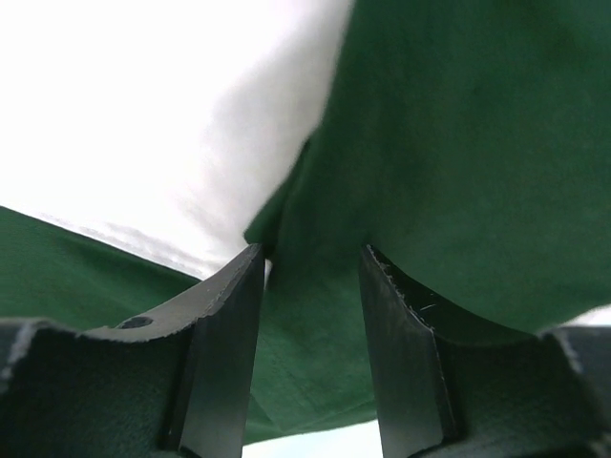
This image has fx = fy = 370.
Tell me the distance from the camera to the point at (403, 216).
~5.8 in
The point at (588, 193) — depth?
~5.9 in
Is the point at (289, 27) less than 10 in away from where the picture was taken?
Yes
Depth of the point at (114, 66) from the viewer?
~4.9 in
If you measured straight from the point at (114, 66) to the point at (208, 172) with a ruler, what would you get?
~1.8 in
